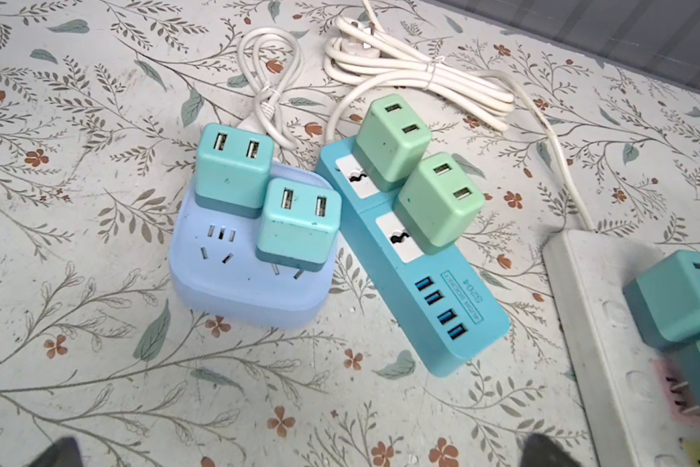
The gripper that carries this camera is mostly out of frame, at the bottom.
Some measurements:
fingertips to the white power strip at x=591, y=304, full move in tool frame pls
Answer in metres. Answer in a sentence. The hand-frame displacement from the fingertips to the white power strip at x=591, y=304 is 0.190 metres right, 0.097 metres down and 0.170 metres forward.
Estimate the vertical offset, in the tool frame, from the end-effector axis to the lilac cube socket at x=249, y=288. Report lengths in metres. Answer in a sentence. The up/down move of the end effector in its own frame that lines it up with the lilac cube socket at x=249, y=288 is 0.066 metres down.
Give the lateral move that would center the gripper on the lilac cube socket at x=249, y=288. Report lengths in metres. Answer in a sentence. Measured sideways from the fingers, the position of the lilac cube socket at x=249, y=288 is 0.026 metres left.
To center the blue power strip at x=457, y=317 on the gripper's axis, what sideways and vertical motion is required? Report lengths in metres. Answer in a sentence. To line the gripper up with the blue power strip at x=457, y=317 in its own frame, it should move 0.095 metres right and 0.088 metres down.
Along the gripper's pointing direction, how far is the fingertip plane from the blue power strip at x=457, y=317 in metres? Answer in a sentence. Counting only the direction the gripper points, the blue power strip at x=457, y=317 is ahead of the jaw tips by 0.148 metres.
